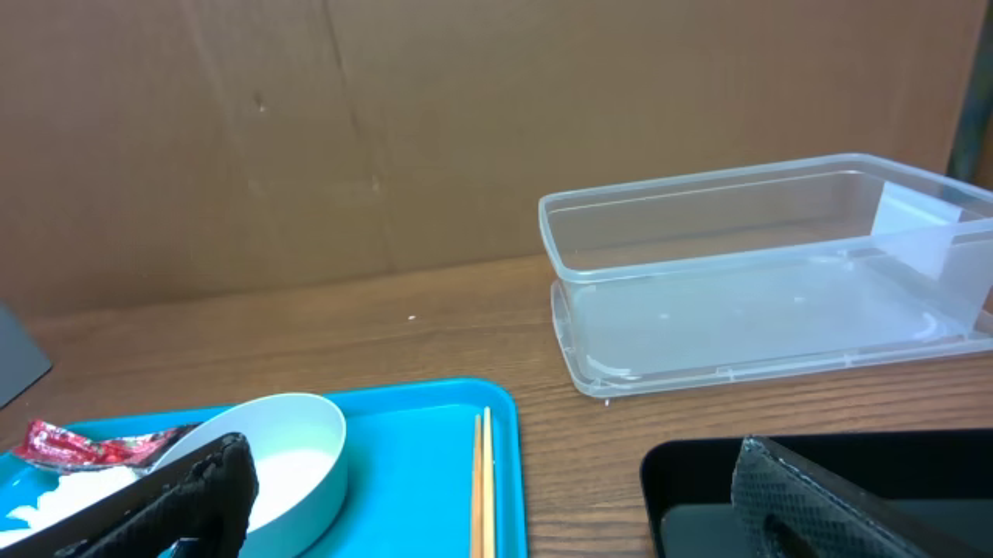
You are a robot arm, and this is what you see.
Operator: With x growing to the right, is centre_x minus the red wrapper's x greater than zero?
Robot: Yes
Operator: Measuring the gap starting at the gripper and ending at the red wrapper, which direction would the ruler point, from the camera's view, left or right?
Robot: Left
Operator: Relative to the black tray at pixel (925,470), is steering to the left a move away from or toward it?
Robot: Away from
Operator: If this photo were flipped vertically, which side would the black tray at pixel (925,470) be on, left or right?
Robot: Right
